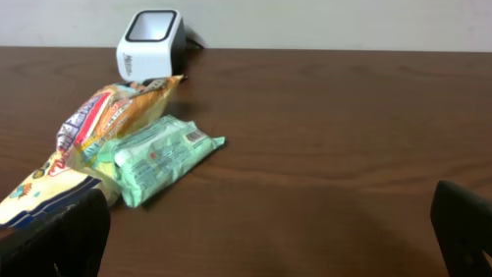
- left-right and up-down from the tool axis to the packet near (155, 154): Left: 4.2 inches and down: 4.3 inches
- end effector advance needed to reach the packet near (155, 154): 7.4 inches
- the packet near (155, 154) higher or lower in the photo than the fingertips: Higher
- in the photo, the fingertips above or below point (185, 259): Above
